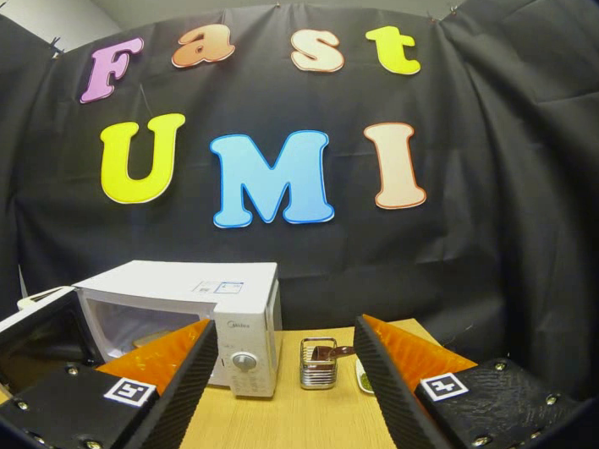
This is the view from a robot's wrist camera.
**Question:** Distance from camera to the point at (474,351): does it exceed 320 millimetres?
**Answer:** yes

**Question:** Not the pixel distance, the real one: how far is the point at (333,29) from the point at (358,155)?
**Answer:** 591 millimetres

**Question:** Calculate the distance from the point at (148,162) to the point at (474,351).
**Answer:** 1284 millimetres

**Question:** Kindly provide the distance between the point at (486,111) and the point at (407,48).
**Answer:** 398 millimetres

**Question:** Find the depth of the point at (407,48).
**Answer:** 760 millimetres

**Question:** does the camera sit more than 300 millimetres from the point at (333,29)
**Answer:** yes

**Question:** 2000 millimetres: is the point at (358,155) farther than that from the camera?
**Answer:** no

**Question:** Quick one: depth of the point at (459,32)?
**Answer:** 647 millimetres

